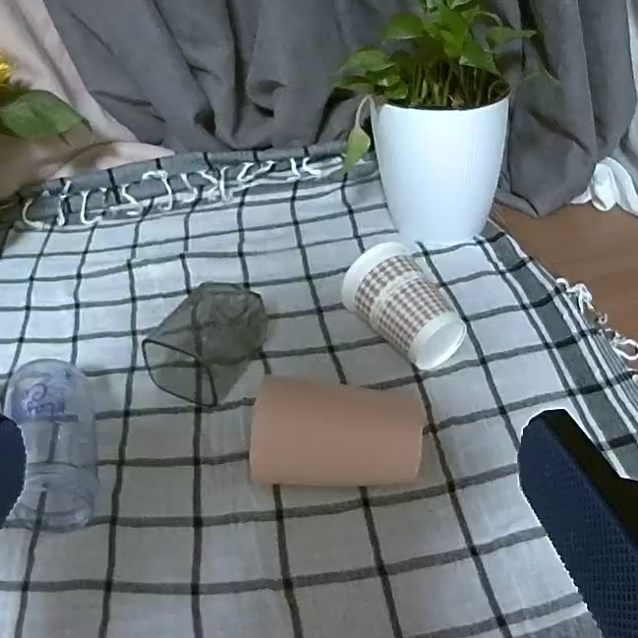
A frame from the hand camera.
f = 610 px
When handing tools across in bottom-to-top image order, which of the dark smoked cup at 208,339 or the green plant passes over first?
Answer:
the dark smoked cup
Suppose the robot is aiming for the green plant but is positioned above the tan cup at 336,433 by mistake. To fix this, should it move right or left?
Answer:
right
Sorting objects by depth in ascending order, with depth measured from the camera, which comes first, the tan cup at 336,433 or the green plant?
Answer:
the tan cup
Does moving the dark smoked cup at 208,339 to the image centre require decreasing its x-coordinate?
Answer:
no
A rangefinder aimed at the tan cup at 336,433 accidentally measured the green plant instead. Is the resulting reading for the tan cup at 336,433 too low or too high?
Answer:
too high
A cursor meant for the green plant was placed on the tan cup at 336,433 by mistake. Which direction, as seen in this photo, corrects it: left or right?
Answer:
right
